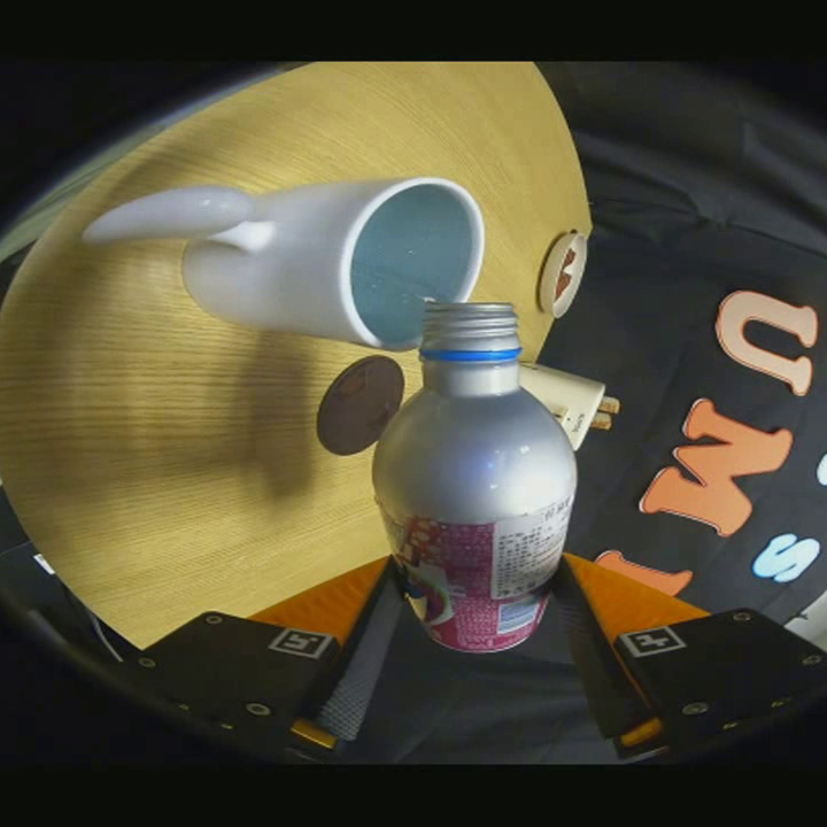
If the bottle near <474, 482> were shoved straight away from the white cup near <321, 263>, which way would it slide in the camera's view, right or left? Answer: Right
To start with the leftmost of the two items in the image, which should the arm pick up, the bottle near <474, 482> or the white cup near <321, 263>? Answer: The white cup
